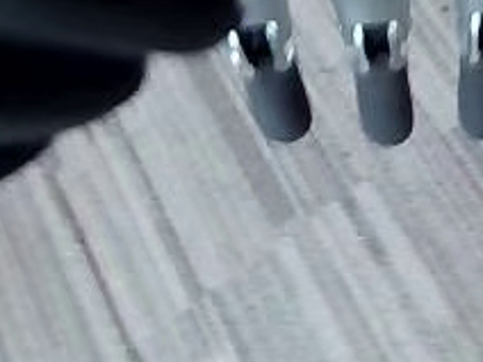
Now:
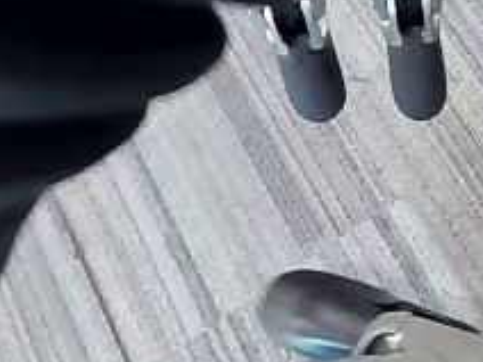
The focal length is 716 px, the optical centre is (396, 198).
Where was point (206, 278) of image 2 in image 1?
[191, 259]
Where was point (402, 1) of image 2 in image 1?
moved
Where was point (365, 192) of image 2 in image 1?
[332, 175]
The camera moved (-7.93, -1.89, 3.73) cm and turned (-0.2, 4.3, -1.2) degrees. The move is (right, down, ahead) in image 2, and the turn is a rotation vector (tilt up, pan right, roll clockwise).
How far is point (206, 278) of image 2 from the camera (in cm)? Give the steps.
Match in image 1: (191, 259)
Lens distortion: small
Corrected for the turn = (191, 259) rotated by (0.2, -4.3, 1.2) degrees = (130, 253)
Disparity in x = 130 - 206 = -76 px
Pixels from centre = 130 - 396 = -266 px
Depth = (focal length * move right - pixels from centre * move ahead) / disparity = (716 * (-7.93) - (-266) * 3.73) / (-76) = (-5677.88 - (-992.18)) / (-76) = -4685.7 / (-76) = 61.7 cm
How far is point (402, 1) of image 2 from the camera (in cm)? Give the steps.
Match in image 1: it moved, so can't triangulate
Depth ≈ 16.7 cm
